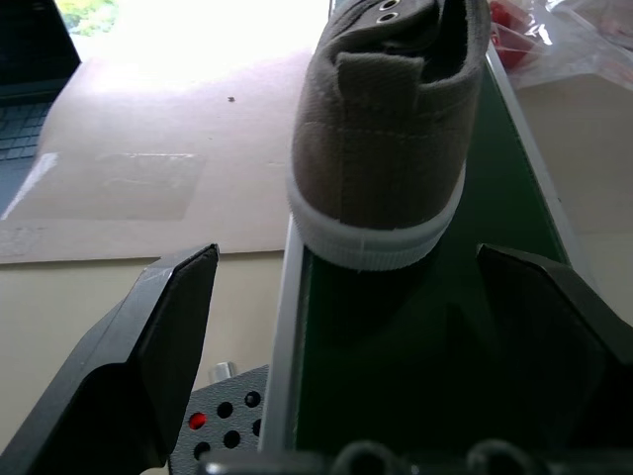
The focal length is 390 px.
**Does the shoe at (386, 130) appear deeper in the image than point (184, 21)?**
nope

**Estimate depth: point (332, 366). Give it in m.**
0.096 metres

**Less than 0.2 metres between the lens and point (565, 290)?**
yep

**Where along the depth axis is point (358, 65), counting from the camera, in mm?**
78 millimetres

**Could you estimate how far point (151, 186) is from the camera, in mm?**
221 millimetres

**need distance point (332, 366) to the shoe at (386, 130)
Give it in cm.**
5.8 centimetres

